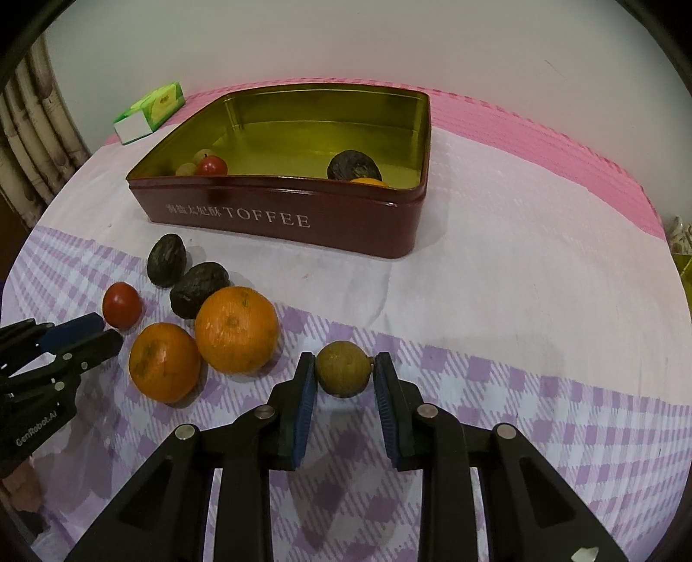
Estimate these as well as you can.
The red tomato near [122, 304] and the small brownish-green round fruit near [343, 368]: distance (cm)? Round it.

Roughly 14 centimetres.

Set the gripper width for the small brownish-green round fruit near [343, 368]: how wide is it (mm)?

Roughly 26 millimetres.

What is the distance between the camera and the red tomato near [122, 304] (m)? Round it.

Roughly 0.13 metres.

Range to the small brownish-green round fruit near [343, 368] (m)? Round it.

Roughly 0.11 metres.

